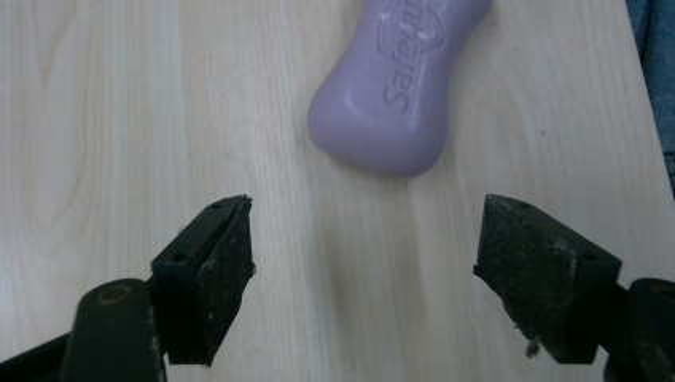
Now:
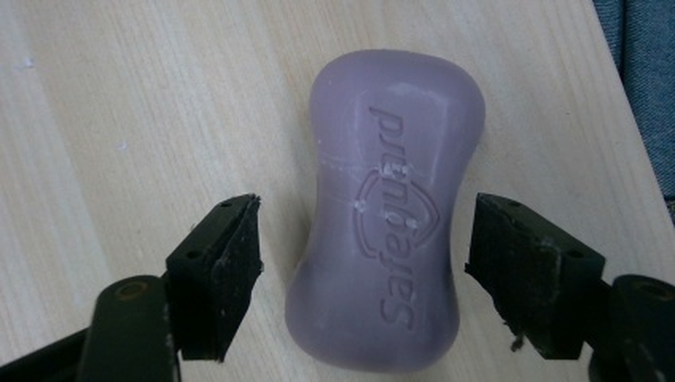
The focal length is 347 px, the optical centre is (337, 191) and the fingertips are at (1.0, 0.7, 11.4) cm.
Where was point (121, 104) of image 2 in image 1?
out of view
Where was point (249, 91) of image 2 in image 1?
out of view
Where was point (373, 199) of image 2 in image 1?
[396, 13]
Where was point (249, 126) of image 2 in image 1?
out of view
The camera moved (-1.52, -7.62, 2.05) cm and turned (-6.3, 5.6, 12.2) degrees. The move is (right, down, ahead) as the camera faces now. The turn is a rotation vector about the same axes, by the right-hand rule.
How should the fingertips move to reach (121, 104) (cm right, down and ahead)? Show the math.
Match in image 1: out of view, so can't triangulate
Depth by eye: about 12.6 cm
Right of the camera = (x - centre x) * depth / focal length = (121 - 337) * 12.6 / 347 = -7.8 cm
Down from the camera = (y - centre y) * depth / focal length = (104 - 191) * 12.6 / 347 = -3.2 cm
Offset = (right, down, depth) - fingertips = (-7.8, -3.2, 12.6) - (1.0, 0.7, 11.4) = (-8.8, -3.9, 1.2) cm
Would closing now pinch that exact spot? no
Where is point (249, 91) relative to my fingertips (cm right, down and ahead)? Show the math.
Match in image 1: out of view, so can't triangulate
Depth by eye: about 12.5 cm
Right of the camera = (x - centre x) * depth / focal length = (249 - 337) * 12.5 / 347 = -3.2 cm
Down from the camera = (y - centre y) * depth / focal length = (91 - 191) * 12.5 / 347 = -3.6 cm
Offset = (right, down, depth) - fingertips = (-3.2, -3.6, 12.5) - (1.0, 0.7, 11.4) = (-4.2, -4.3, 1.1) cm
Would closing now pinch that exact spot? no
